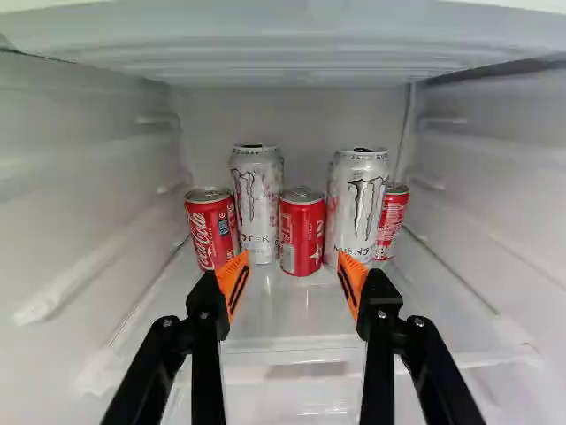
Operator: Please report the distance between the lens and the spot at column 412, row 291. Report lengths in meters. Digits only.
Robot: 0.352
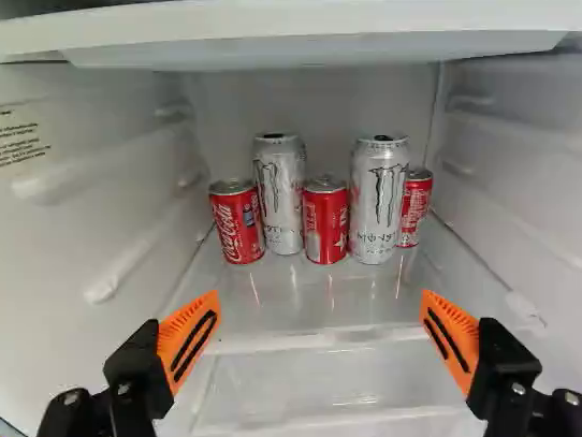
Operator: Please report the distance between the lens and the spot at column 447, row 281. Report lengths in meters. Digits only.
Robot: 0.371
